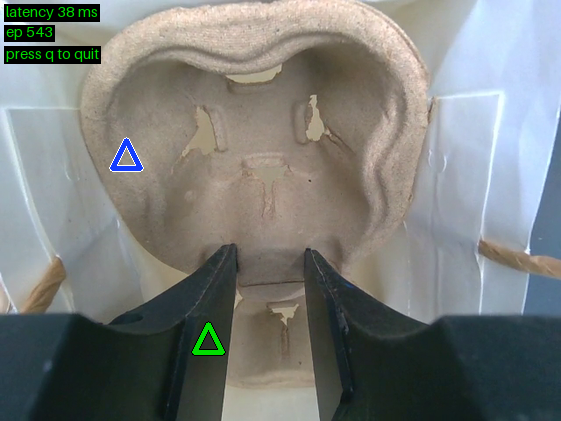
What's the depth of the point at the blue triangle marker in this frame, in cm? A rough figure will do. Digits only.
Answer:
11
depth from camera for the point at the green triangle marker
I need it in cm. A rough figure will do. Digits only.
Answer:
8
